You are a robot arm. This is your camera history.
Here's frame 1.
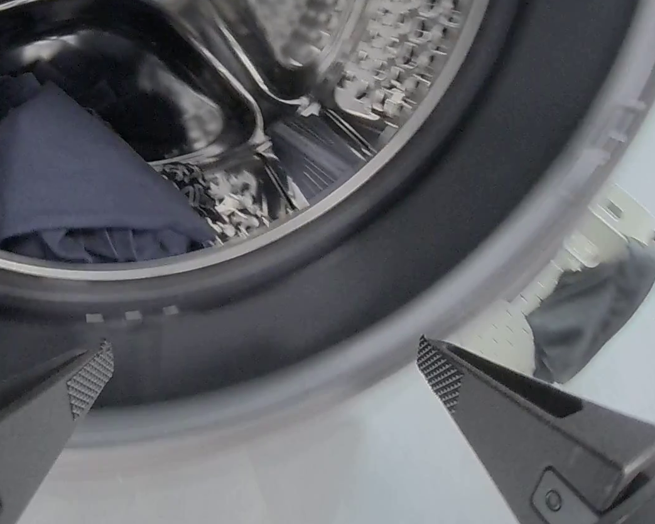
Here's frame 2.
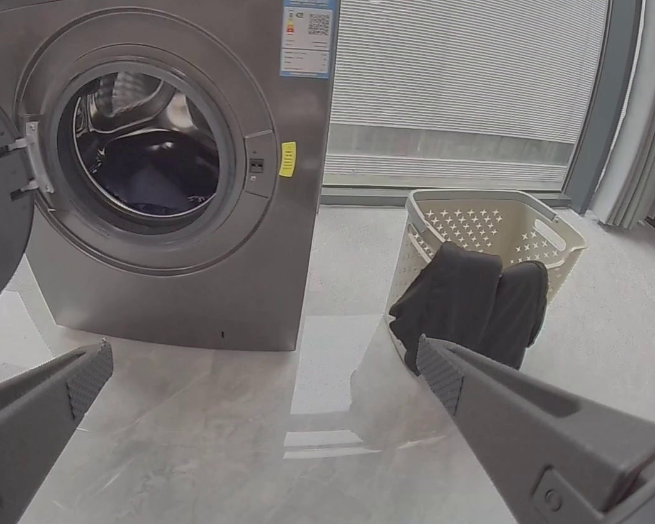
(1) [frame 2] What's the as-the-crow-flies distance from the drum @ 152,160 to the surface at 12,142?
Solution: Approximately 34.8 cm.
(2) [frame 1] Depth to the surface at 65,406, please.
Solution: Approximately 7.0 cm.
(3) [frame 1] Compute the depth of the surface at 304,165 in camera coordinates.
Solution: Approximately 30.6 cm.
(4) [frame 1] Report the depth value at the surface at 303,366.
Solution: Approximately 13.8 cm.
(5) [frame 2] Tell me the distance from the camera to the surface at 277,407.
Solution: Approximately 66.6 cm.
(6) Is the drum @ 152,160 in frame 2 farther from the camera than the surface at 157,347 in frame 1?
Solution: Yes.
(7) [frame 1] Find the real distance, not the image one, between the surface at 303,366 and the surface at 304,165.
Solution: Approximately 21.6 cm.
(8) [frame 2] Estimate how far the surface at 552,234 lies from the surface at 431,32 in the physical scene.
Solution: Approximately 84.5 cm.
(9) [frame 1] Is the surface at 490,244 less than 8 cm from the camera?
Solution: No.
